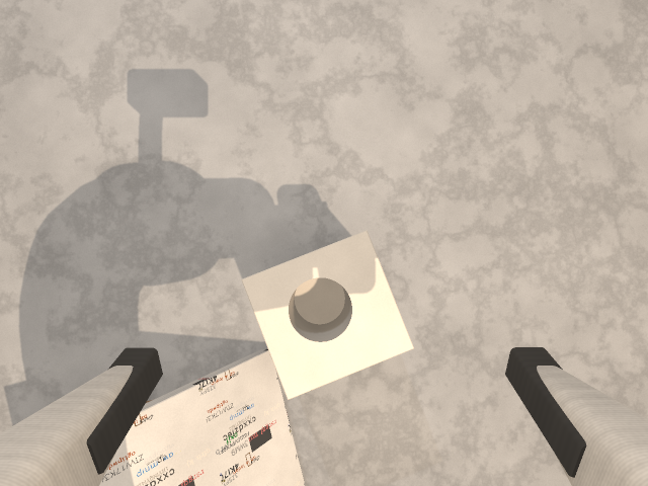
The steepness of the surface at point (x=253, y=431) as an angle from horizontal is 46°.
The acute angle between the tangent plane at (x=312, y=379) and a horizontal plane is 0°.
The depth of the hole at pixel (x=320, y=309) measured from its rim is 4.9 cm.
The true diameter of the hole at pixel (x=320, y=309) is 3.4 cm.
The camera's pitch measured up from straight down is 3°.
